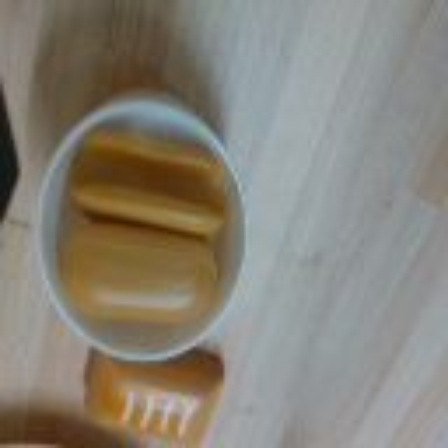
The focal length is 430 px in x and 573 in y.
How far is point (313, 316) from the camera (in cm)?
32.4
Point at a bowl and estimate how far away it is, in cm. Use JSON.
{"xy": [155, 113], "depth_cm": 23.9}
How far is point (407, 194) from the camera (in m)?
0.29
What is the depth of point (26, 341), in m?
0.30
